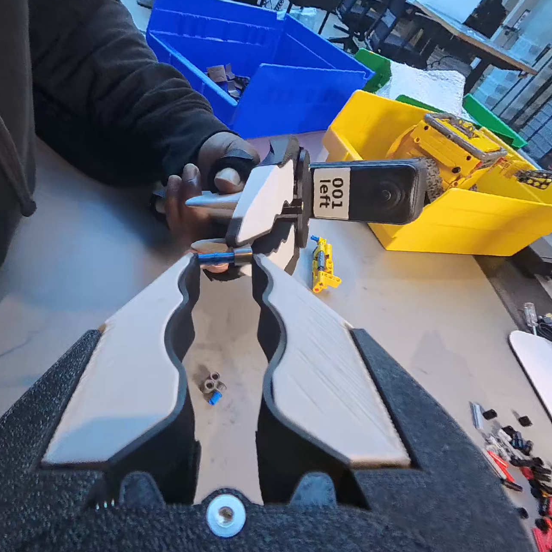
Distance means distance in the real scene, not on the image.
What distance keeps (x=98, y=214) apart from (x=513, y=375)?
443mm

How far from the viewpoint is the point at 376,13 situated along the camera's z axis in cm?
389.5

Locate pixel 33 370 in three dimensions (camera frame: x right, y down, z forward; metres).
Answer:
(-0.148, 0.058, 0.188)

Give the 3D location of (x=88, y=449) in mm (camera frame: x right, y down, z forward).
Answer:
(-35, 33, 59)

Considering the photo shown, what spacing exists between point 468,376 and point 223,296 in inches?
9.92

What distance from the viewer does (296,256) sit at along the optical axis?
0.885ft

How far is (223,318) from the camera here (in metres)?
0.277

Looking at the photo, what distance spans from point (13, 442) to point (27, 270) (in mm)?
219

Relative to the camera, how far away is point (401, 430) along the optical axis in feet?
0.233

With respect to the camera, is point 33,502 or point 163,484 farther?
point 163,484

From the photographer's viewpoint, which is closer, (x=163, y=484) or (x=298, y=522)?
(x=298, y=522)

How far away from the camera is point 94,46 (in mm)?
302

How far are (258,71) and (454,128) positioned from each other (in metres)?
0.256

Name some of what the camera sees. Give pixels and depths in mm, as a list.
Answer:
- blue pin (214,257): 145 mm
- yellow bin (460,223): 450 mm
- desk (397,326): 364 mm
- blue bin (264,72): 417 mm

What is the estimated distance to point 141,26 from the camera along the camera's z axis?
251.3 cm

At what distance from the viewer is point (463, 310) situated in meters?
0.436

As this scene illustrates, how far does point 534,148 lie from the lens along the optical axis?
15.784 feet
